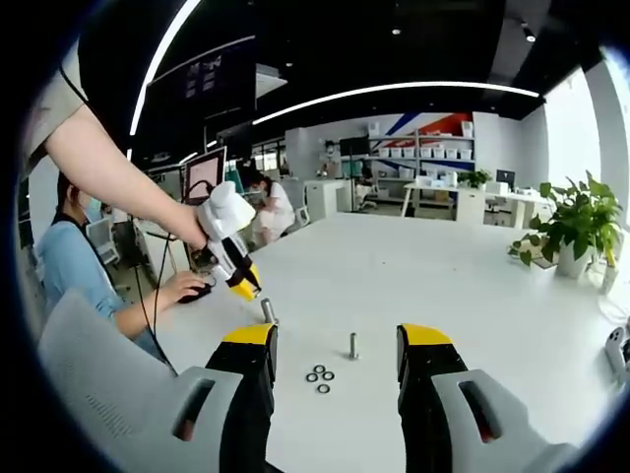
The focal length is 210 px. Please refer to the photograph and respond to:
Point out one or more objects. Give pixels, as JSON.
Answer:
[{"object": "potted plant", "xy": [579, 225]}]

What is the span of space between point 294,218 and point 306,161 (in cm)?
421.4

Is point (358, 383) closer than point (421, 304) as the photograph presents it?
Yes

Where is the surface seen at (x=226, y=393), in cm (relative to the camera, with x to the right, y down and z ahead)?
(-3.5, 5.3, 4.6)

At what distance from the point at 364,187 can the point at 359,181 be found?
0.691ft

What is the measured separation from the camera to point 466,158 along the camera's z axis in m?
4.04

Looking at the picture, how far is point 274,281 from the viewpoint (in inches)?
22.97

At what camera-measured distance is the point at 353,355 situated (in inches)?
12.06

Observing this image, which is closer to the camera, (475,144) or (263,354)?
(263,354)

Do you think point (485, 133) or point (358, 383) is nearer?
point (358, 383)

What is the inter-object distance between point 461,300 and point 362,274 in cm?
28.8

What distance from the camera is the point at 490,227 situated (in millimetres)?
892

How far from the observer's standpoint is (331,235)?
37.31 inches

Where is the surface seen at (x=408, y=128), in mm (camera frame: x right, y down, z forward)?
(2041, -2837, 4816)

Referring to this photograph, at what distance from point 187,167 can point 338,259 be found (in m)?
0.88

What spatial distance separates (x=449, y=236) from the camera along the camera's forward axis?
0.82 metres

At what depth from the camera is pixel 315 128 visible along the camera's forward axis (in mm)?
5973

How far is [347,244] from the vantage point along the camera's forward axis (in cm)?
82.0
